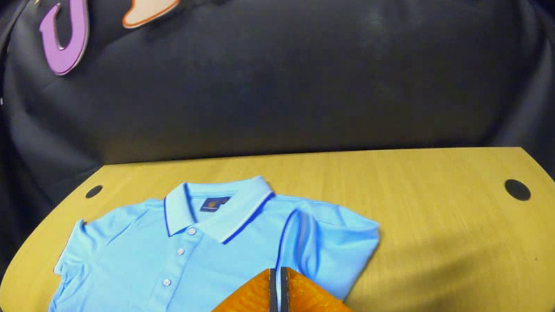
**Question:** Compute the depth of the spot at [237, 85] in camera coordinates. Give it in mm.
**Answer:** about 327 millimetres

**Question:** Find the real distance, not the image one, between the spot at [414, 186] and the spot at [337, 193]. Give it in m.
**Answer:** about 0.110 metres

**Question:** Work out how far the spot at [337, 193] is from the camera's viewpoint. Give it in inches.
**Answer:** about 11.0 inches

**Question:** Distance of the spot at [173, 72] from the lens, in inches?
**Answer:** about 12.6 inches

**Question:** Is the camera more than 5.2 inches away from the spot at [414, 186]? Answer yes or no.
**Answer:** yes

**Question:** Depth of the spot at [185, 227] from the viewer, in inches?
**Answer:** about 10.0 inches

